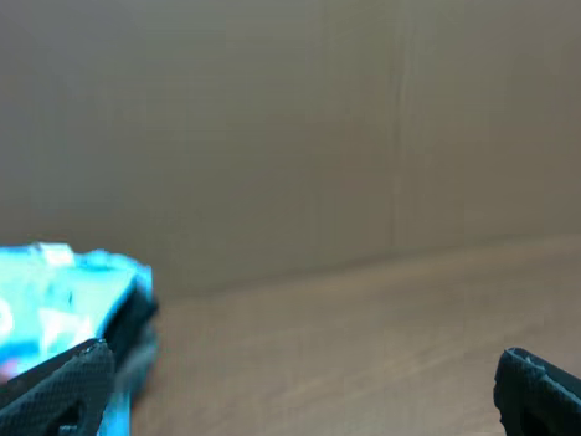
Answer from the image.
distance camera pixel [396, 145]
27 inches
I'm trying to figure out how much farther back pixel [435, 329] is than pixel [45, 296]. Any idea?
7 inches
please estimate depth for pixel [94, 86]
20 inches
